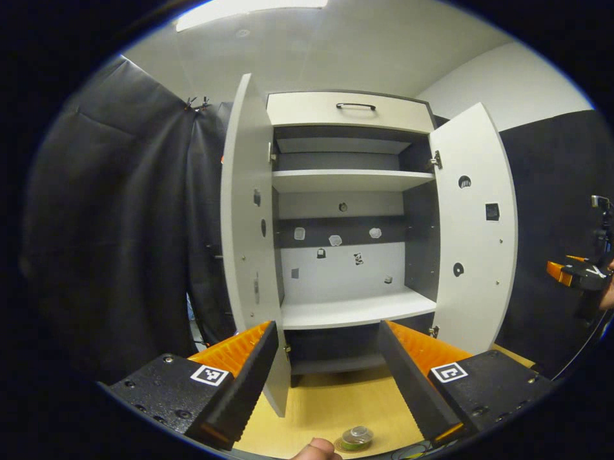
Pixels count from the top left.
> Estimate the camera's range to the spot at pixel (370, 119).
Estimated at 18.9 inches.
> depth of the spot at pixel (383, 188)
Its depth is about 26.8 inches.
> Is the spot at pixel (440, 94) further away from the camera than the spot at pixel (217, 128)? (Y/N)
Y
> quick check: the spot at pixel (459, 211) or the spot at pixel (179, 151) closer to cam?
The spot at pixel (459, 211) is the nearer one.
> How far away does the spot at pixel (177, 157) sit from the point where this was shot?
It's 27.0 inches away.
